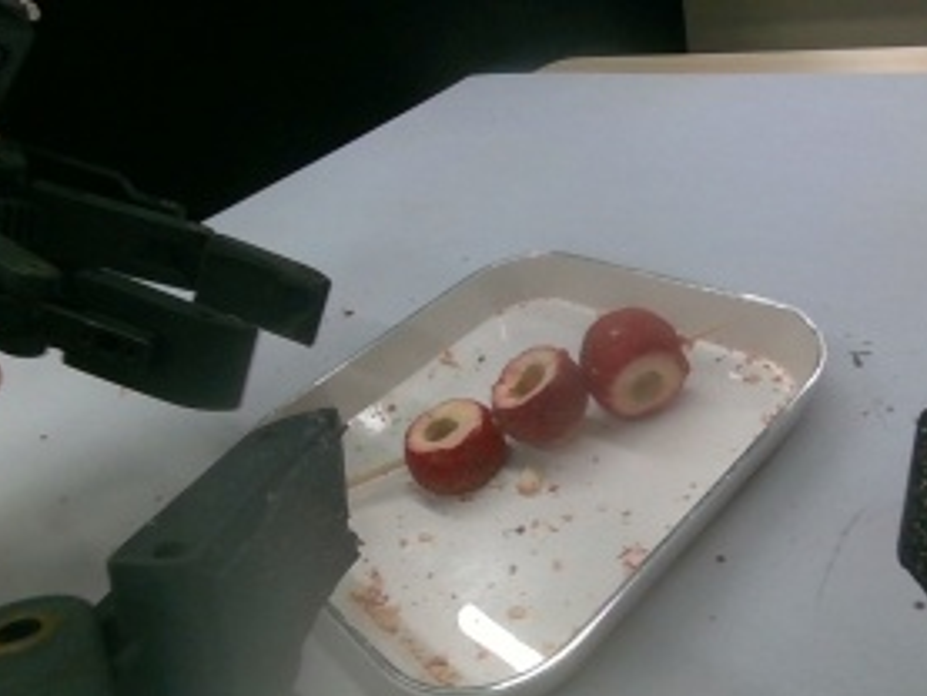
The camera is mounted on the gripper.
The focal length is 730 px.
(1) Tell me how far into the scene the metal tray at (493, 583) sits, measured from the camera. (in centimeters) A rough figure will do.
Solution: 19 centimeters
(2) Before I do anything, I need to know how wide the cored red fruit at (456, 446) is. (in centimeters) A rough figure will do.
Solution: 3 centimeters
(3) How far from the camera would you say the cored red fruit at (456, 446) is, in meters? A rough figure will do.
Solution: 0.20 meters
